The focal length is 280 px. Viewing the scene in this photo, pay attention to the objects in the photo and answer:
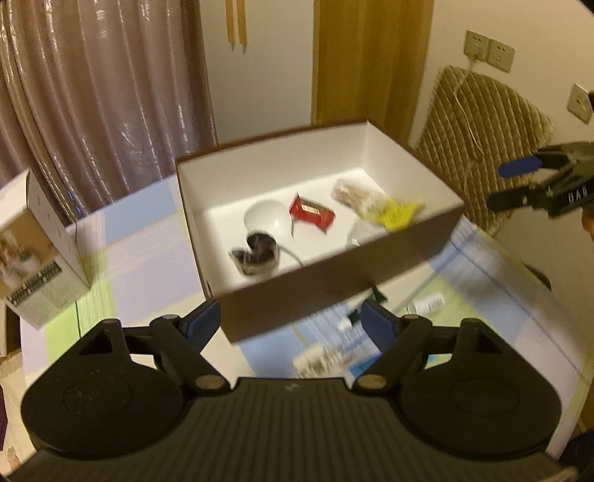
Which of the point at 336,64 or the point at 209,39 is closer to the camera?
the point at 336,64

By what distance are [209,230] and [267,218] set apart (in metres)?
0.097

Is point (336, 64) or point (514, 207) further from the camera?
point (336, 64)

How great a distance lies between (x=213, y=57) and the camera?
3.186ft

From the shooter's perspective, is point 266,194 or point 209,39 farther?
point 209,39

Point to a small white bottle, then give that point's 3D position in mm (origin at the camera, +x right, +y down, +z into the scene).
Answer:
(427, 302), at (173, 86, 318)

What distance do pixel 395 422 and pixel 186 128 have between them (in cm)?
150.4

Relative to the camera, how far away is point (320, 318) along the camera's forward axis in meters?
0.334

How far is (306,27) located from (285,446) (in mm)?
702

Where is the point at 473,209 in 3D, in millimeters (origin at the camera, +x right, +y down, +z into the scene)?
(612, -89, 787)

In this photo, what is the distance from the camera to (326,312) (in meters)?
0.338

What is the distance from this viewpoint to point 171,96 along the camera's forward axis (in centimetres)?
112.6

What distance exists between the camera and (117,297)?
0.341 m

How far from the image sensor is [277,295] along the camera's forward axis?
260 mm

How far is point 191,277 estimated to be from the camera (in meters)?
0.372

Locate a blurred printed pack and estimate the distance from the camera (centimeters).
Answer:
(319,362), 26.0 centimeters

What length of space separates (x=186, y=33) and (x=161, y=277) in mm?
1180

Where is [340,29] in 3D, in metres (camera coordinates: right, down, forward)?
(0.113, -0.491, 0.512)

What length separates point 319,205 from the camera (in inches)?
16.94
